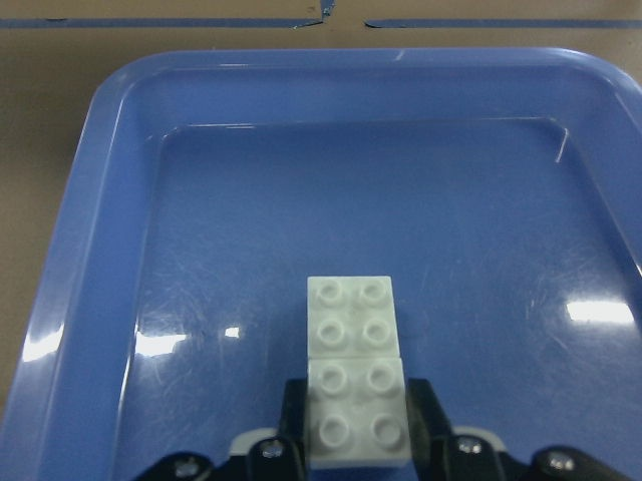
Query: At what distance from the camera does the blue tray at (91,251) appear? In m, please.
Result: 0.171
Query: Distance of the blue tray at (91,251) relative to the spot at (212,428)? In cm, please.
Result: 7.8
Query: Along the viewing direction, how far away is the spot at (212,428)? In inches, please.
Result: 6.3
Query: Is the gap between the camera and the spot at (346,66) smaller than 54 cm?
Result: Yes
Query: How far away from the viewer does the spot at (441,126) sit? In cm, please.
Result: 25.3
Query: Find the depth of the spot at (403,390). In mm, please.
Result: 151
